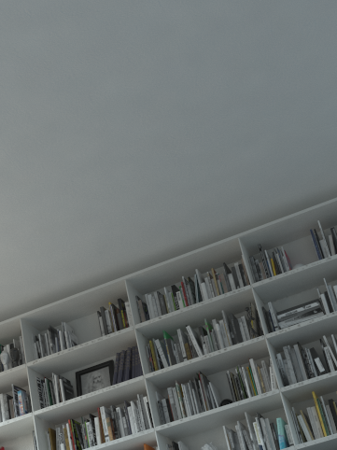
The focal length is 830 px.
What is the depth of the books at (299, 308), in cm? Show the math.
Opposite edges: (275, 313), (322, 308)
Physical span: about 30.9 cm
Span in the image = sqrt((322 - 275)^2 + (313 - 308)^2) = 47 px
Depth = focal length * physical span / span in the image = 830 * 30.9 / 47 = 545.7 cm
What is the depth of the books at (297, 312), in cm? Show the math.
Opposite edges: (276, 316), (322, 305)
Physical span: about 30.8 cm
Span in the image = sqrt((322 - 276)^2 + (316 - 305)^2) = 47 px
Depth = focal length * physical span / span in the image = 830 * 30.8 / 47 = 543.9 cm
